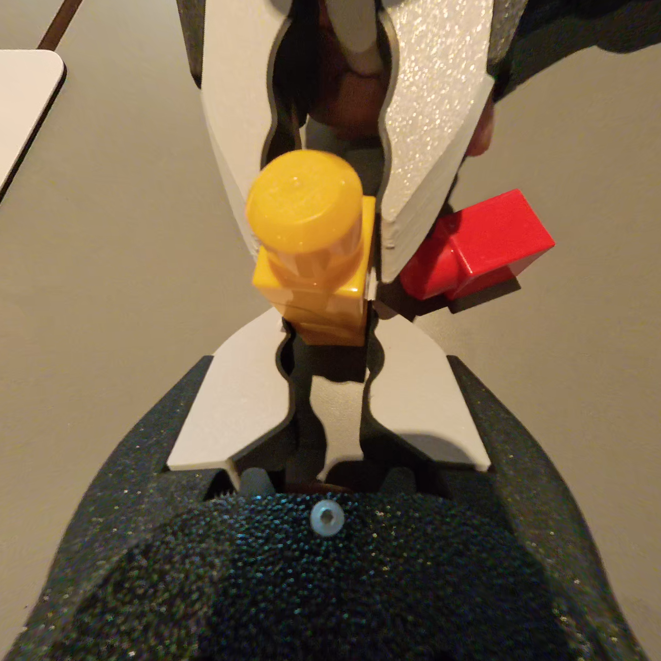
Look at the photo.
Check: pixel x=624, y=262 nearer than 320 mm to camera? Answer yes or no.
yes
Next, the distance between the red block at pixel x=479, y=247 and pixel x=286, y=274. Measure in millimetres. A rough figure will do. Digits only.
91
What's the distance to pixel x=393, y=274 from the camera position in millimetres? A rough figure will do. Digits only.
88
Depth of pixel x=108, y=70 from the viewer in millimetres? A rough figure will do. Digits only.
223
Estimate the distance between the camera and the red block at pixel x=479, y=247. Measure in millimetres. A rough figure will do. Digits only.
119
